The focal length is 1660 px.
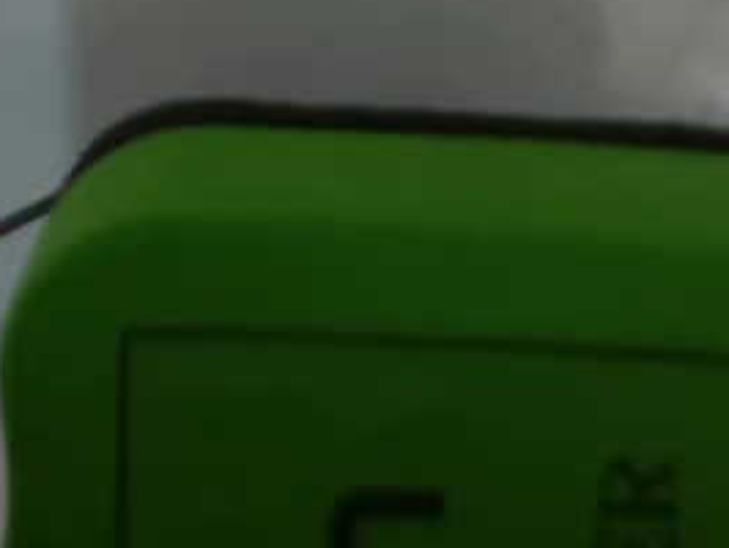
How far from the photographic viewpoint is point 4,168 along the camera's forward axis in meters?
0.15

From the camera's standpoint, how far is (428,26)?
15.3 centimetres

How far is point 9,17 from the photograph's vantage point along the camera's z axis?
15.0 centimetres

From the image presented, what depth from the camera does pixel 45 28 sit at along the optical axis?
15.1 cm

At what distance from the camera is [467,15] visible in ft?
0.50

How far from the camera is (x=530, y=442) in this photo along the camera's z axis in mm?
85

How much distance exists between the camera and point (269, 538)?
8.6 centimetres

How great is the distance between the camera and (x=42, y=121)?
154 millimetres
